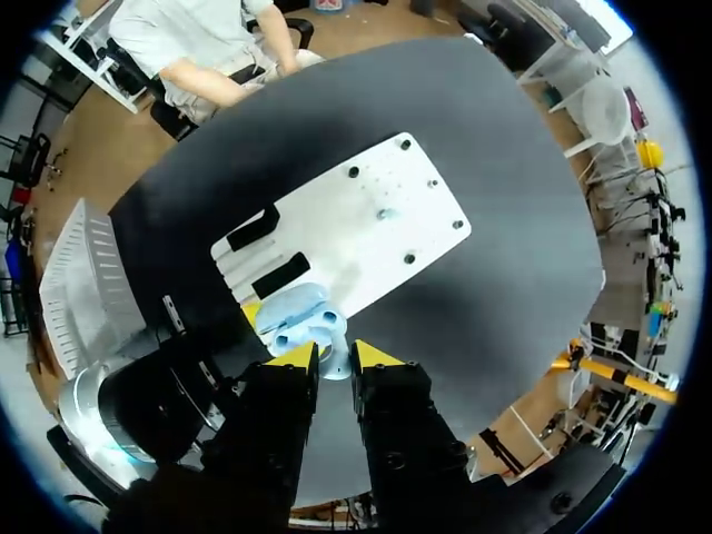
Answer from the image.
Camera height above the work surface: 273 mm
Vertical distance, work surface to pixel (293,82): 0 mm
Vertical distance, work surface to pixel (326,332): 140 mm
